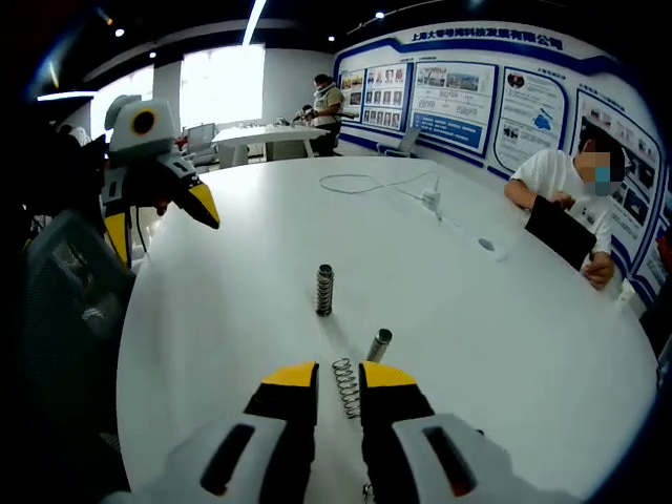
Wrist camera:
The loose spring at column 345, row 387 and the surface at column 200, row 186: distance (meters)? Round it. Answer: 0.21m
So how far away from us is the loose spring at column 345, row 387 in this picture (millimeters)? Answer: 157mm
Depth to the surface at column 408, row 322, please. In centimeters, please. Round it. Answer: 22cm
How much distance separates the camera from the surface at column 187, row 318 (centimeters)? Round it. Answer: 19cm
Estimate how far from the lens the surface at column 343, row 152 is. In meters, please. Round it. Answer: 4.15m
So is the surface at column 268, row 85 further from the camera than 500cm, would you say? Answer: No
